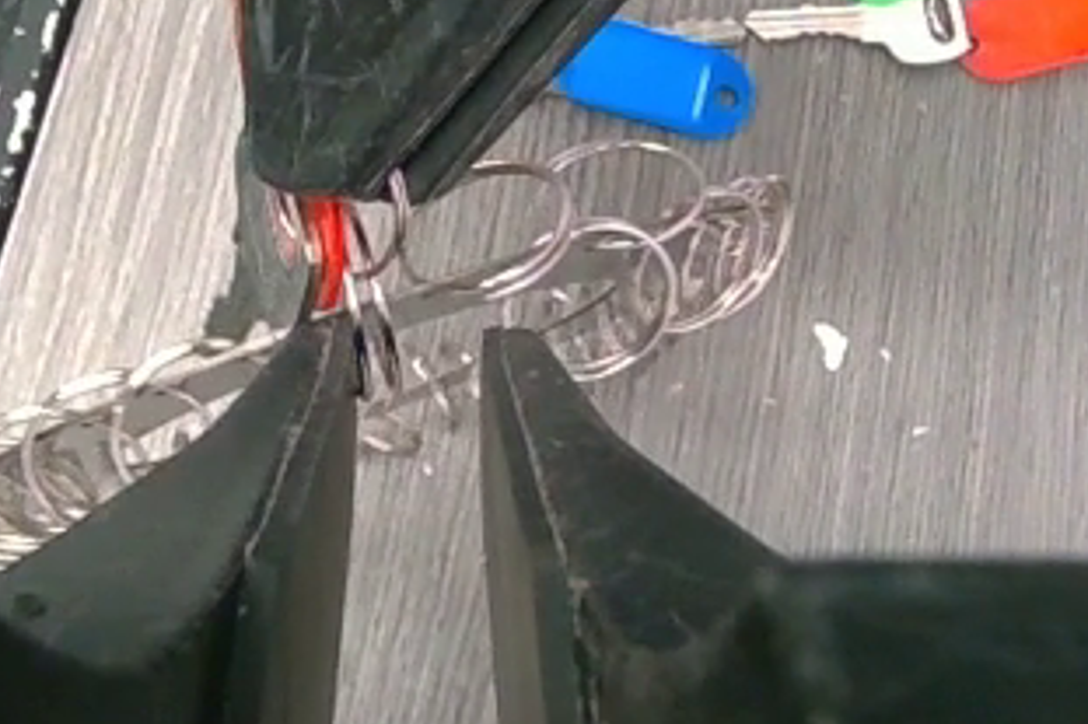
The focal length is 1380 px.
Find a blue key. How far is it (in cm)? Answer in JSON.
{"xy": [638, 71], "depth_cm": 32.4}
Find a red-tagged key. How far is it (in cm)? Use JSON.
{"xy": [1065, 19], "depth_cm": 32.7}
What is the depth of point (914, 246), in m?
0.322
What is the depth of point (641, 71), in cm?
32.4
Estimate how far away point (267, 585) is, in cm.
8.0
